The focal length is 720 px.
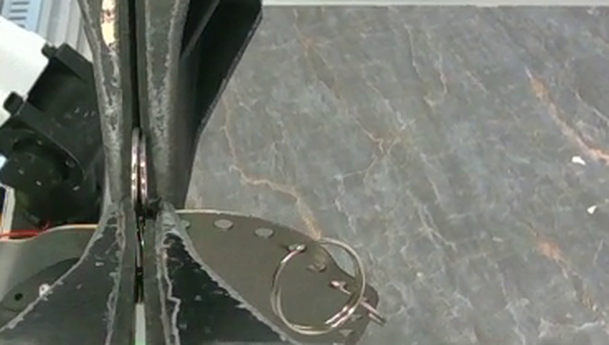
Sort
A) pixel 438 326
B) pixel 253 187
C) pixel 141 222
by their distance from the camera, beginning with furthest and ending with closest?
pixel 253 187, pixel 438 326, pixel 141 222

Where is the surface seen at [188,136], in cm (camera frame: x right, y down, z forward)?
(-2.7, -0.8, 16.4)

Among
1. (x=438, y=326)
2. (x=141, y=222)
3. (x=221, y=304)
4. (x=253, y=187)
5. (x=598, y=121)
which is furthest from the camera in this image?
(x=598, y=121)

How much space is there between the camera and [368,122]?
0.645m

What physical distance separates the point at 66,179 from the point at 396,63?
35.0cm

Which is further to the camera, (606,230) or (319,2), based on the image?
(319,2)

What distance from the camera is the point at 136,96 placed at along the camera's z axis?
14.9 cm

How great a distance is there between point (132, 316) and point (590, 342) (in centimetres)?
53.2

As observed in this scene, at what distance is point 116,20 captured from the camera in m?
0.144

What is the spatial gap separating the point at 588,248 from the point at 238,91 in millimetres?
303

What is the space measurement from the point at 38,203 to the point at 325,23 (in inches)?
13.46

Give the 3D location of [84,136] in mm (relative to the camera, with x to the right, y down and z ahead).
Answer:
(-143, -23, 448)

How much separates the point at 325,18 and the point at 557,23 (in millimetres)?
220

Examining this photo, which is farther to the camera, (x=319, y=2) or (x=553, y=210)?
(x=319, y=2)

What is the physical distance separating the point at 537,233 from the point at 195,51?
48.3 cm

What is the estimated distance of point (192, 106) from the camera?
0.549 ft

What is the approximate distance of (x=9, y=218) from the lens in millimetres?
535

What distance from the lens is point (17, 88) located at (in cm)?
42.1

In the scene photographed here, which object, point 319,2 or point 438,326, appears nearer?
point 438,326

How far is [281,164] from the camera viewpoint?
1.990 feet

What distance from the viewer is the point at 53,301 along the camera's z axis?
8.8 centimetres

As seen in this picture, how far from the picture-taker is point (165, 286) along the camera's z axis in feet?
0.314

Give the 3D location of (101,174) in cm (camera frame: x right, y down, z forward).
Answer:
(-15.5, 0.2, 53.0)
